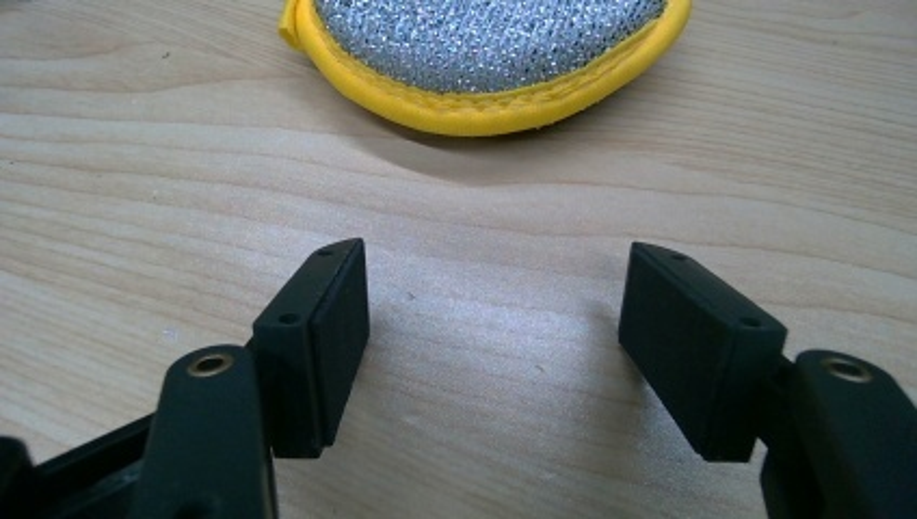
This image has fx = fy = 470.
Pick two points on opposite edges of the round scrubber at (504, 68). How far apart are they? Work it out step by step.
Physical span ~ 8.8 cm
Opposite edges: (319, 68), (645, 68)
Span in pixels = 645 - 319 = 326 px
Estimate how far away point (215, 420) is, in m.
0.05
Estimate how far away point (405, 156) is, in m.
0.13
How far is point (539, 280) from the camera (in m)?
0.12
